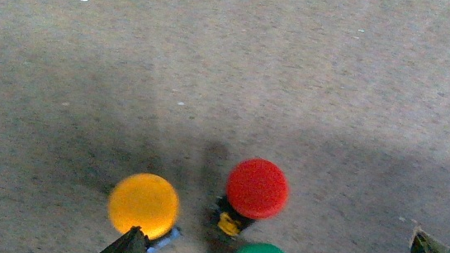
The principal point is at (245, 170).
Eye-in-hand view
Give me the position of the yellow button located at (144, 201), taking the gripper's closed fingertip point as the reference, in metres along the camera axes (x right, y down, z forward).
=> (-0.064, -0.005, 0.076)
